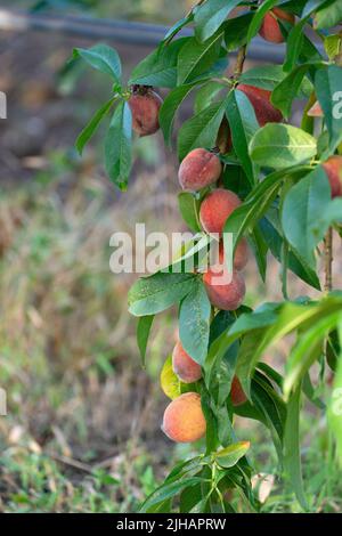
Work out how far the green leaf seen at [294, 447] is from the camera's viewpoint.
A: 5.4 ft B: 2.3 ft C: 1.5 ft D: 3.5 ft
A: 5.4 ft
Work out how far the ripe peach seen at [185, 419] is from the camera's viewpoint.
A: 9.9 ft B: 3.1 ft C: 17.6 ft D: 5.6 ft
D: 5.6 ft
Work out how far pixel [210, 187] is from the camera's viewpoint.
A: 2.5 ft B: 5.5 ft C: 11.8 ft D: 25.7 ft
B: 5.5 ft
